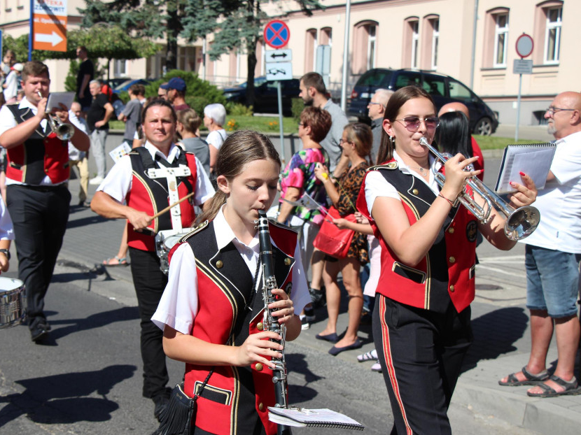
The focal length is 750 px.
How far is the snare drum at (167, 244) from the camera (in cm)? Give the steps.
Endpoints: (191, 227), (165, 274)
True size ≈ 31.9 cm
Size in pixels = sqrt((191 - 165)^2 + (274 - 227)^2) = 54 px
Depth = focal length * true size / size in pixels = 750 * 31.9 / 54 = 443.1 cm
